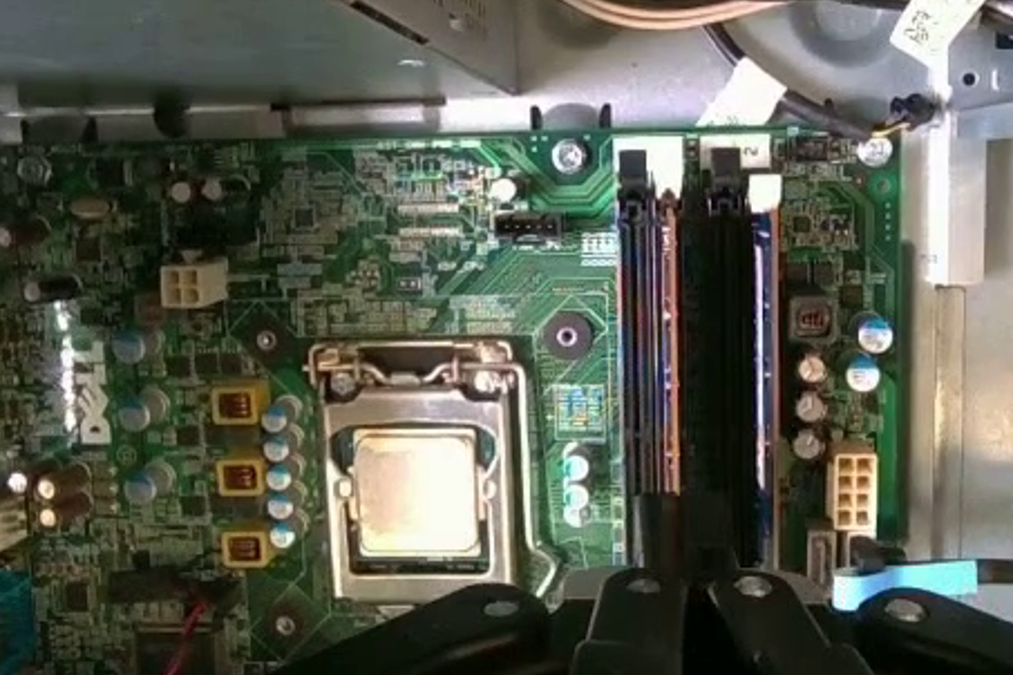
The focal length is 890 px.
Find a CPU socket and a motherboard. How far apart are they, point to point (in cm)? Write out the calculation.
CPU socket: pixel (425, 423), depth: about 21.6 cm
Motherboard: pixel (298, 390), depth: about 22.0 cm
Gap in the image plane: about 3.4 cm
Depth gap = 22.0 - 21.6 = 0.4 cm
Total distance = sqrt(gap in the image plane^2 + depth gap^2) = sqrt(3.4^2 + 0.4^2) = 3.4 cm
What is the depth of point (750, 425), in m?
0.196
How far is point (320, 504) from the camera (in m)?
0.220
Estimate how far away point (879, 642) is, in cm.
10.5
